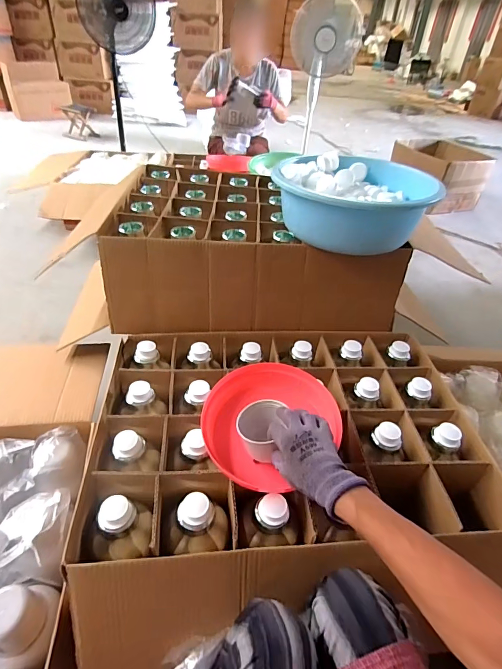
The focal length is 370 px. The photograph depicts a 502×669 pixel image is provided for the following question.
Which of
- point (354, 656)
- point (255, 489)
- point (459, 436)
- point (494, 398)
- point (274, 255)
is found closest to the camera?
point (354, 656)

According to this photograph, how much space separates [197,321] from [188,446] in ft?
1.10

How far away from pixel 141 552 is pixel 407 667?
1.217 ft

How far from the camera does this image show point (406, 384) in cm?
80.2

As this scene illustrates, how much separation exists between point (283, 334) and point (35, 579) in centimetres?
67.2

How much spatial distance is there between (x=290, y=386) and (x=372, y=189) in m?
0.52

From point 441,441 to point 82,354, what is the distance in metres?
0.87

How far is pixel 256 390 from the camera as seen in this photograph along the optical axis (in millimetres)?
688

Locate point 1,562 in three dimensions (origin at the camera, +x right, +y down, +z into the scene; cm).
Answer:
(-41.3, 37.7, 61.8)

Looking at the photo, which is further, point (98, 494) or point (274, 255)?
point (274, 255)

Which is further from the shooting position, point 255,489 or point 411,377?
point 411,377

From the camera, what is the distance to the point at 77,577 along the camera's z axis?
0.49 metres

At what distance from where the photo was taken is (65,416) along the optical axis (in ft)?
2.76

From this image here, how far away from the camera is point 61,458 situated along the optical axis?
2.573 ft

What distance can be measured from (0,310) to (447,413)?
5.472 feet

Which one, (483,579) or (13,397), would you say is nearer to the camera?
(483,579)

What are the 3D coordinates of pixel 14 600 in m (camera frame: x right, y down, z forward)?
(-0.373, 0.420, 0.588)

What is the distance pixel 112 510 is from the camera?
53.6 cm

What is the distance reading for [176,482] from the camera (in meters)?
0.60

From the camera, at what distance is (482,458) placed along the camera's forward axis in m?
0.67

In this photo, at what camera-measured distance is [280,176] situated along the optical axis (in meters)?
0.79

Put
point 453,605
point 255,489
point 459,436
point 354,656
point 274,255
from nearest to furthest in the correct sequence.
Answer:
point 453,605 → point 354,656 → point 255,489 → point 459,436 → point 274,255

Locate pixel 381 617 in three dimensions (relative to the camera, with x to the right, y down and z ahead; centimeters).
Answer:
(15.0, 32.5, 42.9)
